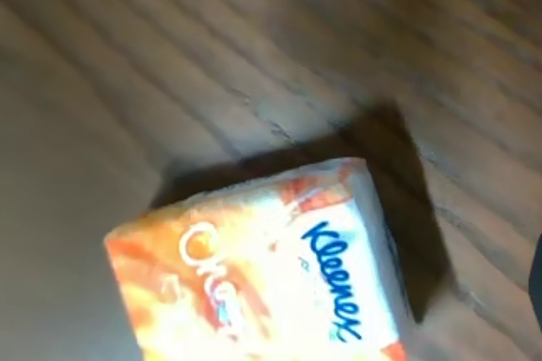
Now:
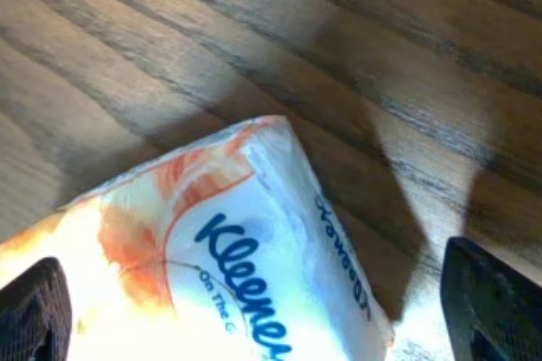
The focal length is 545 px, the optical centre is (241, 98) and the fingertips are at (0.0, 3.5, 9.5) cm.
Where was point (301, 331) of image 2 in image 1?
[369, 311]
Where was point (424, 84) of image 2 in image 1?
[467, 155]
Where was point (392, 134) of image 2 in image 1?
[439, 187]
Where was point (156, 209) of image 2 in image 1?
[275, 212]
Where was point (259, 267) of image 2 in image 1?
[345, 263]
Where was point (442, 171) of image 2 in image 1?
[476, 220]
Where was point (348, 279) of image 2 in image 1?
[398, 284]
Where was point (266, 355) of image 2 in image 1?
[342, 325]
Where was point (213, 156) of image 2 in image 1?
[327, 180]
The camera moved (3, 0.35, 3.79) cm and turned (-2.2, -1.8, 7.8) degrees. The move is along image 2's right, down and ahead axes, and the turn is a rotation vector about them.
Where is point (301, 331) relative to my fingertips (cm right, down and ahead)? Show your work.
In image 1: (369, 311)
Lens distortion: small
Without the rotation = (369, 311) rotated by (2.2, 1.8, -7.8) degrees = (412, 269)
Shift in x = 412 − 301 = 111 px
Pixels from centre = 412 − 241 = 171 px
Depth = (focal length × move right − pixels from centre × move ahead) / shift = (545 × 3 − 171 × 3.79) / 111 = (1635 − 648.09) / 111 = 986.91 / 111 = 8.9 cm
Right of the camera = (x − centre x) × depth / focal length = (301 − 241) × 8.9 / 545 = 1.0 cm
Down from the camera = (y − centre y) × depth / focal length = (331 − 98) × 8.9 / 545 = 3.8 cm
From the fingertips = (right, down, depth) − fingertips = (1.0, 3.8, 8.9) − (0.0, 3.5, 9.5) = (1.0, 0.3, -0.6) cm
Is that point where the fingertips would close? yes
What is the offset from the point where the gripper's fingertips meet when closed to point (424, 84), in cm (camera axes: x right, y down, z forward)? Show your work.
In image 1: (467, 155)
Lens distortion: small
Without the rotation = (467, 155) rotated by (2.2, 1.8, -7.8) degrees = (491, 102)
Shift in x = 491 − 424 = 67 px
Pixels from centre = 491 − 241 = 250 px
Depth = (focal length × move right − pixels from centre × move ahead) / shift = (545 × 3 − 250 × 3.79) / 67 = (1635 − 947.5) / 67 = 687.5 / 67 = 10.3 cm
Right of the camera = (x − centre x) × depth / focal length = (424 − 241) × 10.3 / 545 = 3.5 cm
Down from the camera = (y − centre y) × depth / focal length = (84 − 98) × 10.3 / 545 = -0.3 cm
From the fingertips = (right, down, depth) − fingertips = (3.5, -0.3, 10.3) − (0.0, 3.5, 9.5) = (3.5, -3.8, 0.8) cm
Is that point where the fingertips would close? no
